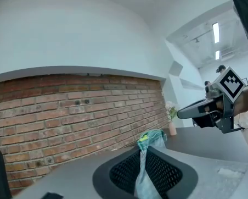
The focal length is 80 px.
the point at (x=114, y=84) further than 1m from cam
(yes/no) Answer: No
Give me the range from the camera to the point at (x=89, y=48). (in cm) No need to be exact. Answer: 64cm
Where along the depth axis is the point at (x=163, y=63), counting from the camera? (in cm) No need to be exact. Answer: 113cm
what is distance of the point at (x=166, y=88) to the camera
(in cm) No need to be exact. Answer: 115cm
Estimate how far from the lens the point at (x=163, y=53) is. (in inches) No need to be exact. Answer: 44in
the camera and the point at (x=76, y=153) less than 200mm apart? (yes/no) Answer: No
